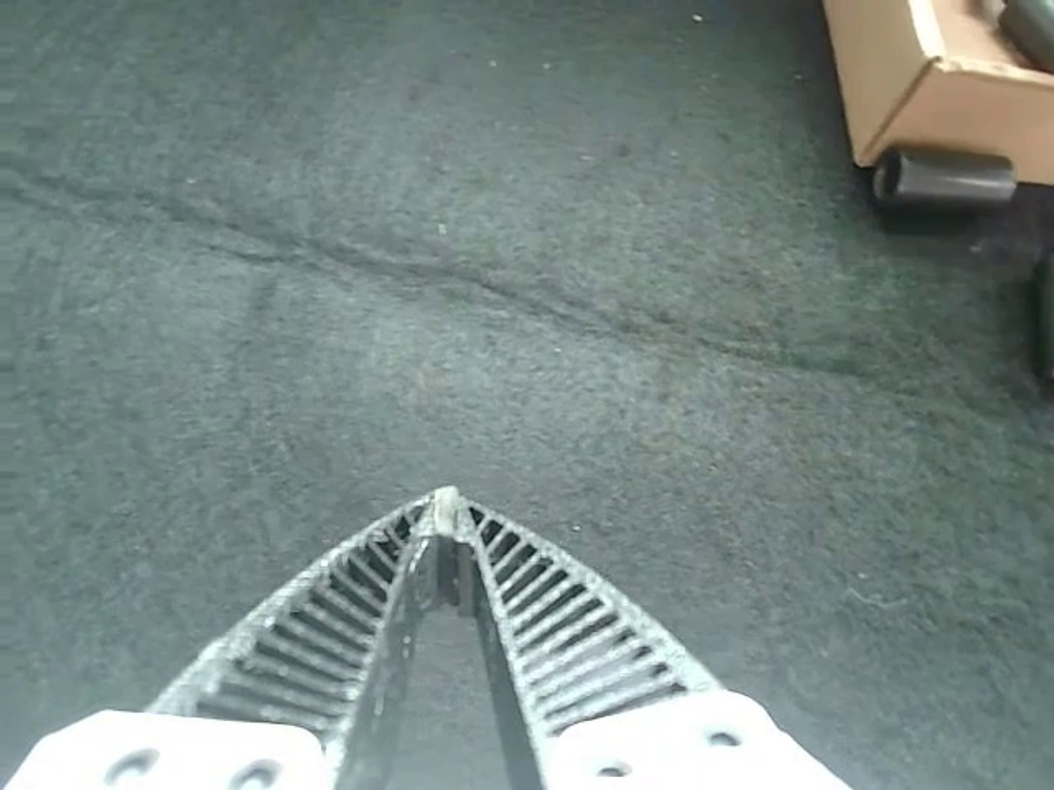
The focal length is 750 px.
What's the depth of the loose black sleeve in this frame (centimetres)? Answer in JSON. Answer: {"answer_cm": 20.9}
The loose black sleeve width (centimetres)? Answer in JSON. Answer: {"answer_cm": 1.7}
